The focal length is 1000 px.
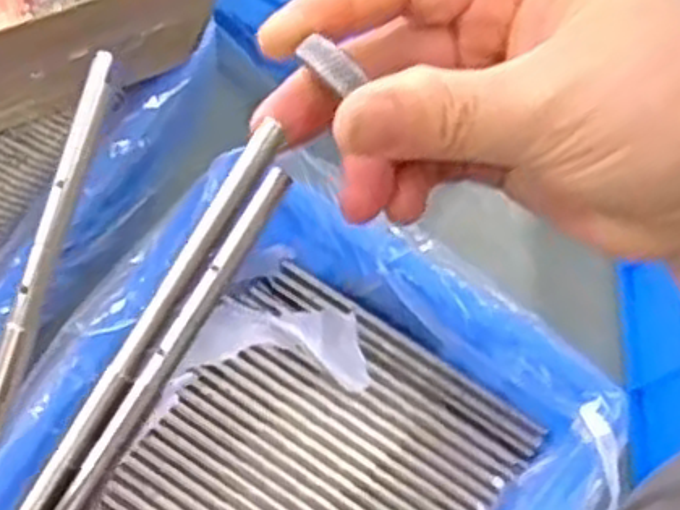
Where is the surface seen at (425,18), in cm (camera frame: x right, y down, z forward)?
(2.0, -5.9, 27.5)

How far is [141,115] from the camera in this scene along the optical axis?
0.650 m

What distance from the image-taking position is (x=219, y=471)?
657 mm

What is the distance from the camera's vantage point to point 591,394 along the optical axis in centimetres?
65.0

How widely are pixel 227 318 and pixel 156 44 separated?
190mm

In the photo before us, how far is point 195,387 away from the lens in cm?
67.2

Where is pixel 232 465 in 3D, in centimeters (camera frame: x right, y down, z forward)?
(-7.2, 14.2, 66.1)

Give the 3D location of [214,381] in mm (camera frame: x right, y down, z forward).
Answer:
(-86, 86, 679)

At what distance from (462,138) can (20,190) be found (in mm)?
448

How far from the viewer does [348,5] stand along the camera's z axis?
262mm

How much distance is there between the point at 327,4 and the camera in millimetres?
261

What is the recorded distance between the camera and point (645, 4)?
25.6 cm

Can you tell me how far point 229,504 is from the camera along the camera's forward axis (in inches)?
25.65

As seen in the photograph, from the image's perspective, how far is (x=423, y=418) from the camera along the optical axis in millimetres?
698
